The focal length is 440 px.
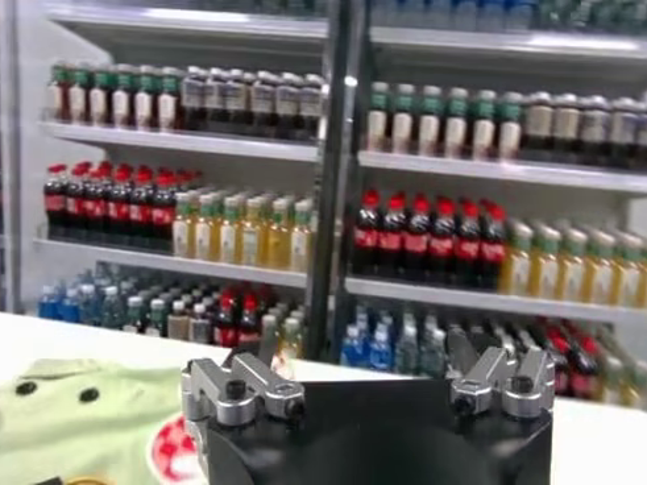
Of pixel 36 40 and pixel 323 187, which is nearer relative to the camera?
pixel 323 187

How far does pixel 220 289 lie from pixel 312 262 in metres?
0.506

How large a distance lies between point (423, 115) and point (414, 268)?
42.8 cm

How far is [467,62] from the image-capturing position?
128.5 centimetres

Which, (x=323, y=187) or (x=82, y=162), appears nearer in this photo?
(x=323, y=187)

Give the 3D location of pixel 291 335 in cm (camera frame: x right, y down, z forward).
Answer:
(-9.1, 27.2, 129.0)

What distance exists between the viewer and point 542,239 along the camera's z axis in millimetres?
1139

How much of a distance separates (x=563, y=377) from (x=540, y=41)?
2.957ft

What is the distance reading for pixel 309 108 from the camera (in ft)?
4.120

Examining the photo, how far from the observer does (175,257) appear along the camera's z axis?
1.322 metres

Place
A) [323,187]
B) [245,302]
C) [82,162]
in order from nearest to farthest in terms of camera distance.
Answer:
1. [323,187]
2. [245,302]
3. [82,162]

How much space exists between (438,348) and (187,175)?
0.965 meters

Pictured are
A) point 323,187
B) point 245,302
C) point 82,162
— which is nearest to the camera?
point 323,187

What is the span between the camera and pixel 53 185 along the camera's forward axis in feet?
4.585

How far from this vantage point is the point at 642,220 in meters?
1.292

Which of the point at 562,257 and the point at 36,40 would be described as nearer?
the point at 562,257

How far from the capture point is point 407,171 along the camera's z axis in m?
1.432

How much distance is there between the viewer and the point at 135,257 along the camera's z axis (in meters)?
1.334

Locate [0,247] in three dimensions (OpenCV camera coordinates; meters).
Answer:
(-0.944, 0.014, 1.341)

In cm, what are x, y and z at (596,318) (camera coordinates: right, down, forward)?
(72.5, 20.1, 110.5)

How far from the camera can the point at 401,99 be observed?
3.974 feet

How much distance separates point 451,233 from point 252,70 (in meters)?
0.899

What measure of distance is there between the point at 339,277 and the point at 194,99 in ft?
2.212
